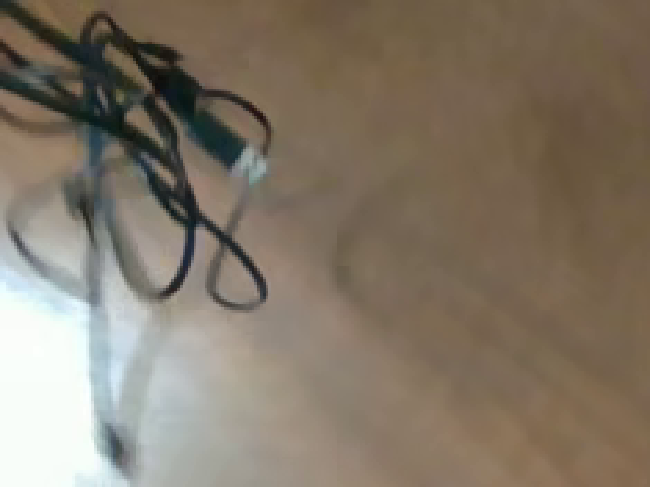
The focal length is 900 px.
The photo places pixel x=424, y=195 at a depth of 44 centimetres.
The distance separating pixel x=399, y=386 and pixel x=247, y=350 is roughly 8 centimetres.
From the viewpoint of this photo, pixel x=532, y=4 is 44 centimetres away.
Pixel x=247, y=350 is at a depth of 46 centimetres.
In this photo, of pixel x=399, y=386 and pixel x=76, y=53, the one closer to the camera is pixel x=399, y=386.
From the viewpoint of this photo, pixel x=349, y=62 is 48 centimetres away.
